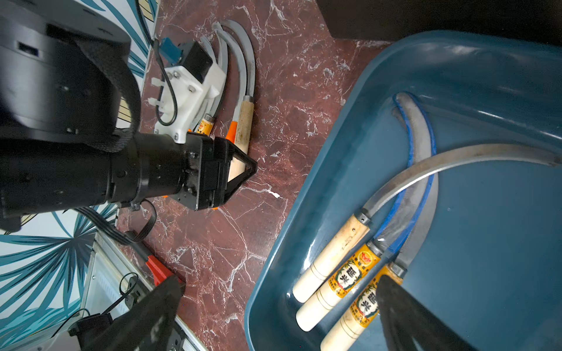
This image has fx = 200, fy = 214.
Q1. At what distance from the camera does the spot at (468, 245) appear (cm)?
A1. Estimated at 19.3 centimeters.

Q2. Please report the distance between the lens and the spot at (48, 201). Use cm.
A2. 12.0 centimeters.

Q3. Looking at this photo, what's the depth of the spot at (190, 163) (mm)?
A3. It's 187 millimeters away.

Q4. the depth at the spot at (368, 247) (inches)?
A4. That's 8.7 inches.

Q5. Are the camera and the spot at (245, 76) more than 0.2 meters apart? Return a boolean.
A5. True

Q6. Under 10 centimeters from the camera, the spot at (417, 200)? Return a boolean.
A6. False

